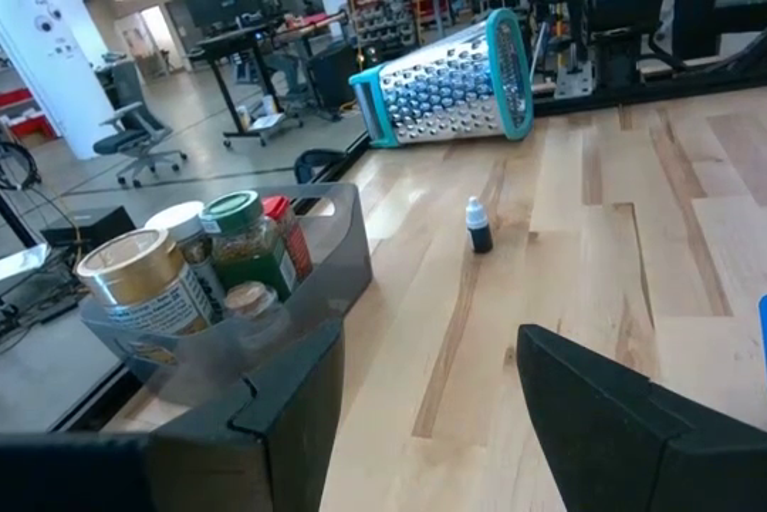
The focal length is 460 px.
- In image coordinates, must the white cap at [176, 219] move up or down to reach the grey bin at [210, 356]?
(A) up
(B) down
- (B)
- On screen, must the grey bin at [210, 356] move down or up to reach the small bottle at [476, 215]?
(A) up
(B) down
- (A)
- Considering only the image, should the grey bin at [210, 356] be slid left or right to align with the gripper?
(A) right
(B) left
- (A)
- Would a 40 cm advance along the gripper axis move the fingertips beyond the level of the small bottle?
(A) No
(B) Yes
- (B)
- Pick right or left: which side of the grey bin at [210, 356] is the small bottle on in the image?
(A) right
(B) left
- (A)
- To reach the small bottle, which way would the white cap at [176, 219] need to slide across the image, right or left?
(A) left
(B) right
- (B)
